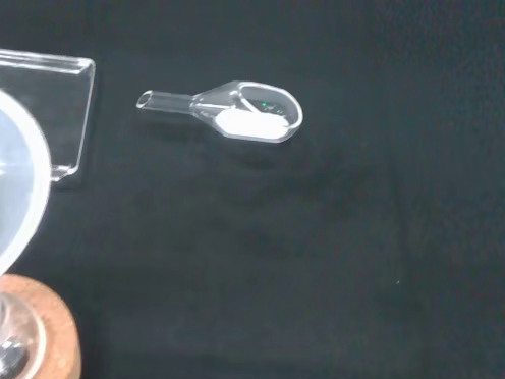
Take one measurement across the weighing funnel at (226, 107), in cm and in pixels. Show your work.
True size ≈ 11.0 cm
Edges: (139, 97), (301, 117)
Size in pixels = √((301 - 139)² + (117 - 97)²) = 163 px
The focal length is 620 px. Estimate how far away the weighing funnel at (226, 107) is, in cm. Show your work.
Distance = focal length · true size / size in pixels = 620 · 11.0 / 163 = 41.8 cm
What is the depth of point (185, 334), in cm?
34.2
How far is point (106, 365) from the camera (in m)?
0.33
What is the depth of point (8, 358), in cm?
27.8
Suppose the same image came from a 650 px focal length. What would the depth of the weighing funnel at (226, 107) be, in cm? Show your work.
Distance = focal length · true size / size in pixels = 650 · 11.0 / 163 = 43.9 cm
